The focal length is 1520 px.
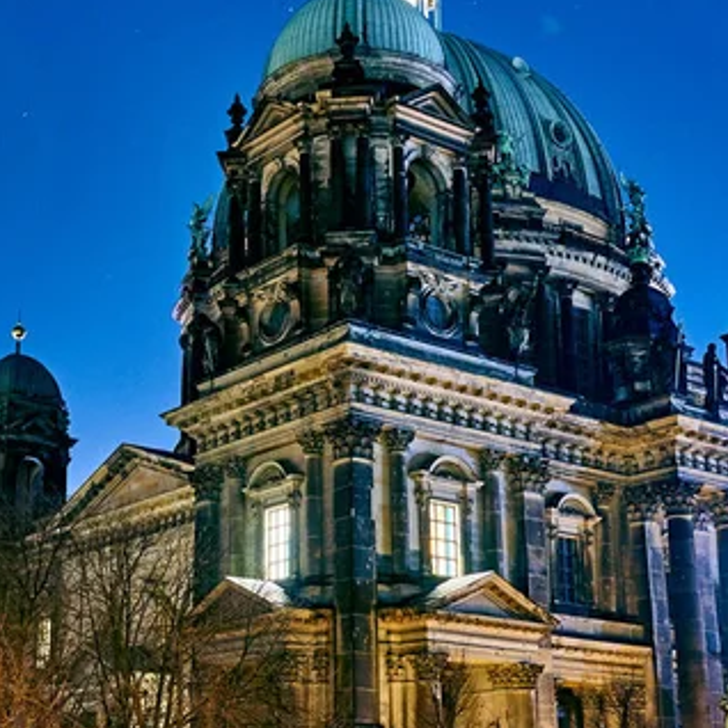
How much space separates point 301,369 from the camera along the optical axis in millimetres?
54783

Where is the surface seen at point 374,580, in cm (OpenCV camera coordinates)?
(36, 739, 5189)

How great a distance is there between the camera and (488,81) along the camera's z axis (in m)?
79.8

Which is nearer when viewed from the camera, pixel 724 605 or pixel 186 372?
pixel 724 605

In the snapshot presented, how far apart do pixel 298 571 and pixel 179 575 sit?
7.84 meters

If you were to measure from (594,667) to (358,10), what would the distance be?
92.1ft

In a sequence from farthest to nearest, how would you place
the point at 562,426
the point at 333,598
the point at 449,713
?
the point at 562,426
the point at 333,598
the point at 449,713

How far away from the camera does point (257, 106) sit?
6184 centimetres

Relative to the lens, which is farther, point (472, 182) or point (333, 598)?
point (472, 182)

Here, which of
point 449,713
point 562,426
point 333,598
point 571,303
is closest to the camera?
point 449,713

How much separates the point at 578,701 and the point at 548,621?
841 centimetres

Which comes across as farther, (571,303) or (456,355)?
(571,303)

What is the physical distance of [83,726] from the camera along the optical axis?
4732 cm

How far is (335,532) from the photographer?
172 feet

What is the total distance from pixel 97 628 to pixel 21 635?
292 centimetres

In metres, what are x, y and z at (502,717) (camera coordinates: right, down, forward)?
(4.84, 12.36, 52.90)

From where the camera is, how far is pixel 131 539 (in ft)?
220

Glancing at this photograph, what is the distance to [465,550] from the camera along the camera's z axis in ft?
184

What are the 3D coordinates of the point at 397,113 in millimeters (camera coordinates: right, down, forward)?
(1285, -9642, 58655)

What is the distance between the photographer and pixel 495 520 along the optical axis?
5674 centimetres

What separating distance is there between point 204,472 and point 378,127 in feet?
49.0

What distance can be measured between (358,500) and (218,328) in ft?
37.7

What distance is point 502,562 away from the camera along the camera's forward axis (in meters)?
56.6
